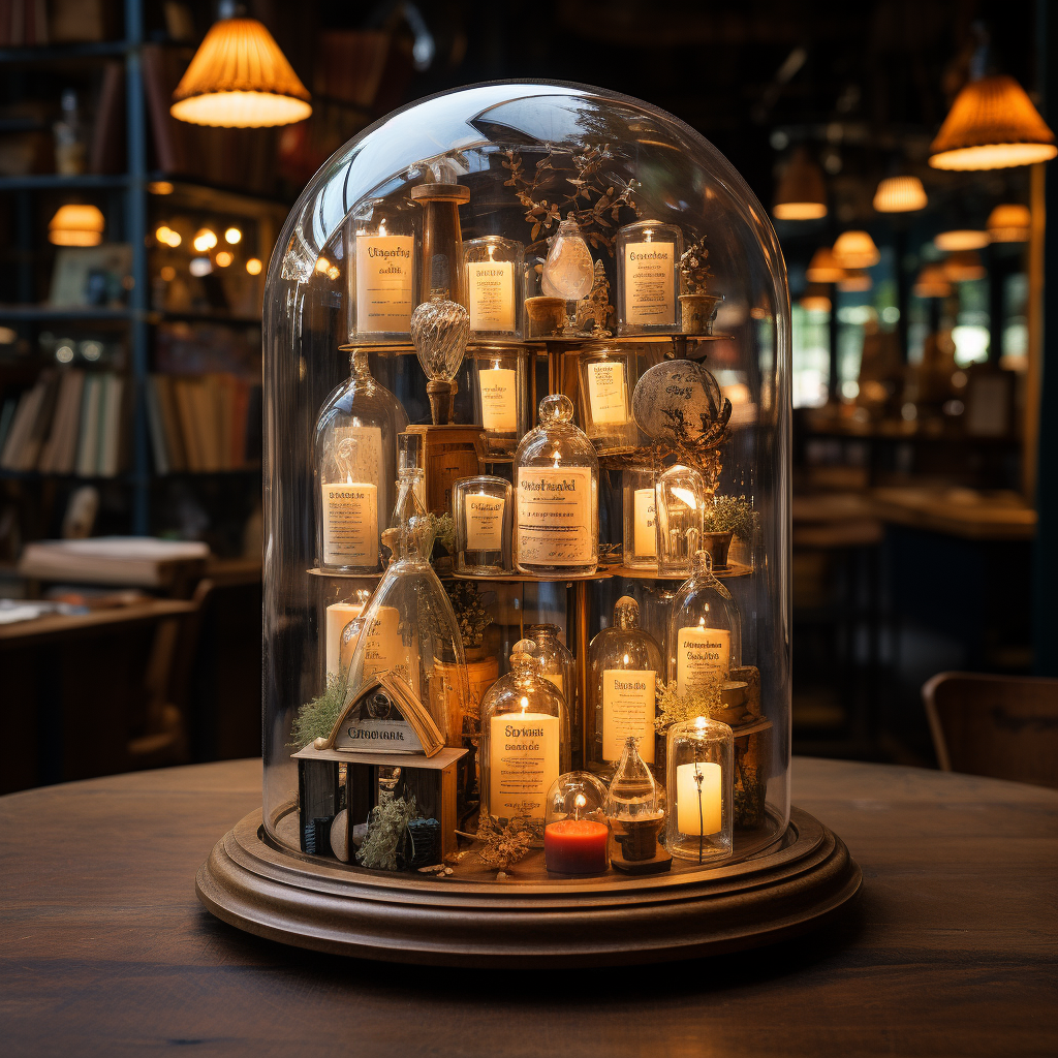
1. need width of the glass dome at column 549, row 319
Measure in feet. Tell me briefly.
That'd be about 1.1 feet.
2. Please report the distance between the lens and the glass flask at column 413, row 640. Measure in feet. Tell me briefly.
3.9 feet from the camera.
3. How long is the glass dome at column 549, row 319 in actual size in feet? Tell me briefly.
Best guess, 1.6 feet.
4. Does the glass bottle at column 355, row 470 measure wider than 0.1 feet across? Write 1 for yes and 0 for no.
1
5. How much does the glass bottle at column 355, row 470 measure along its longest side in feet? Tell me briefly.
Approximately 0.5 feet.
